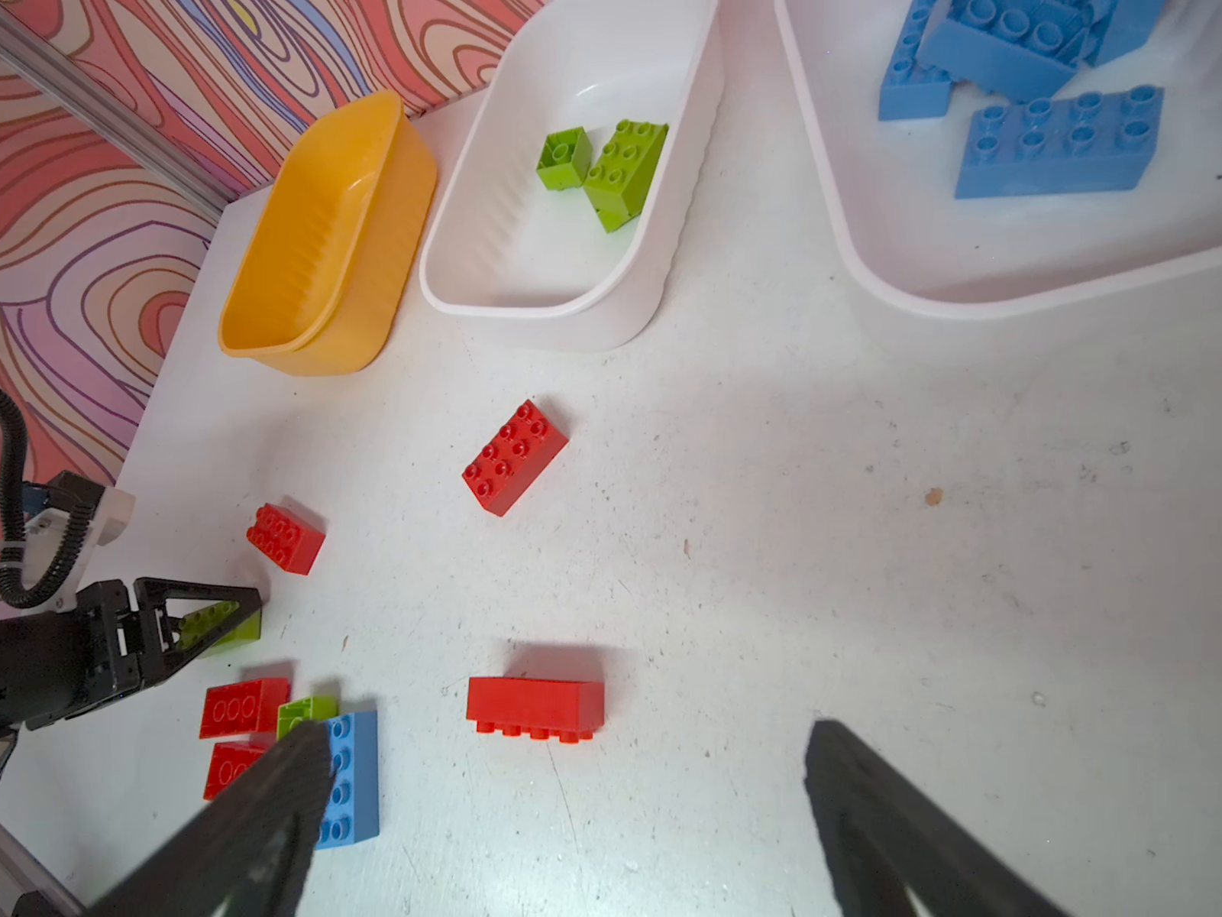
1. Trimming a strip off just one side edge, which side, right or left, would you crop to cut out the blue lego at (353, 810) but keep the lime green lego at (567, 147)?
Left
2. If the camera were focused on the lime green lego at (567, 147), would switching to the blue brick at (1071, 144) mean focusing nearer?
Yes
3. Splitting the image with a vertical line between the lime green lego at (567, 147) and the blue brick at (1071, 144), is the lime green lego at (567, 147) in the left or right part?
Left
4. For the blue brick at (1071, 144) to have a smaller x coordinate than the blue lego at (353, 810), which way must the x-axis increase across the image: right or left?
Left
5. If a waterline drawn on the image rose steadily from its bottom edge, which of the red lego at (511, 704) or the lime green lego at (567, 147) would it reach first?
The red lego
